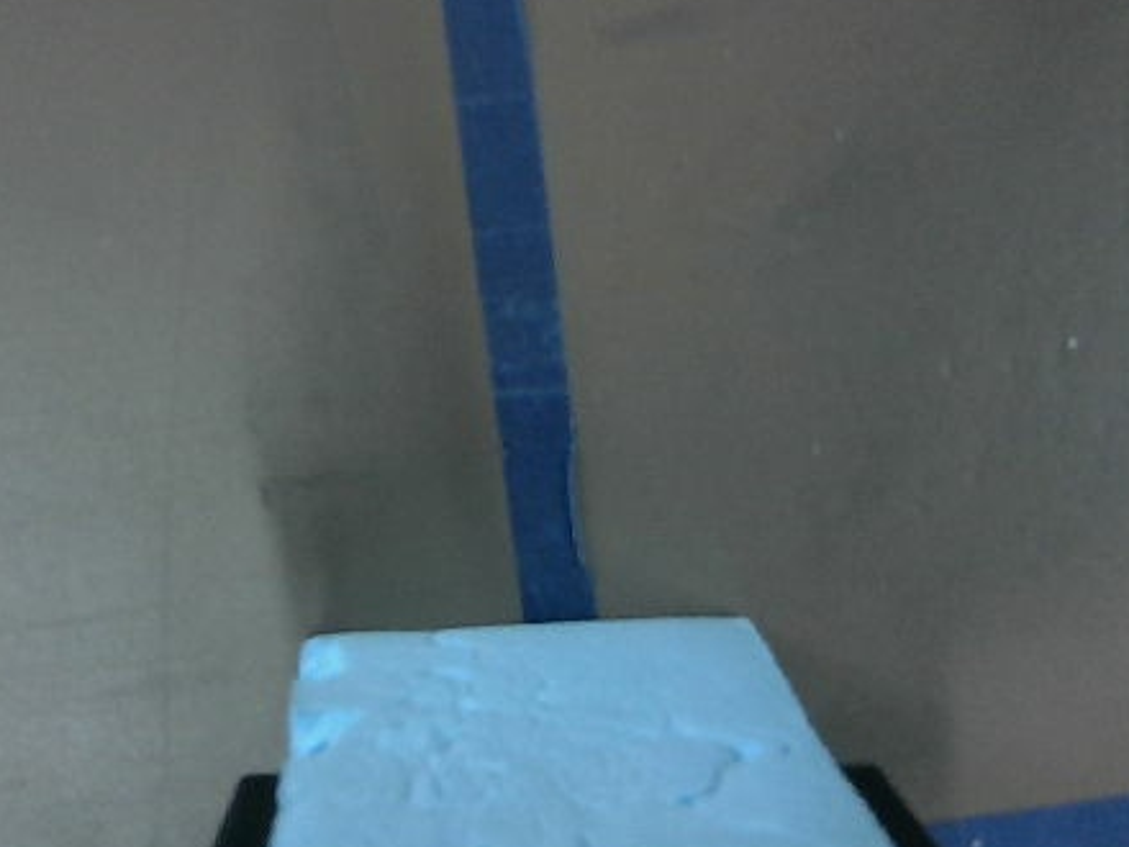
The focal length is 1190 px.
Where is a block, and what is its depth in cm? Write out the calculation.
Location: (581, 804)
Opposite edges: (278, 813), (868, 813)
Apparent size = 868 - 278 = 590 px
True size ≈ 5.8 cm
Depth = focal length * true size / apparent size = 1190 * 5.8 / 590 = 11.7 cm
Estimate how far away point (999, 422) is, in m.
0.160
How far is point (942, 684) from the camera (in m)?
0.168
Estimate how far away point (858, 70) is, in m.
0.148
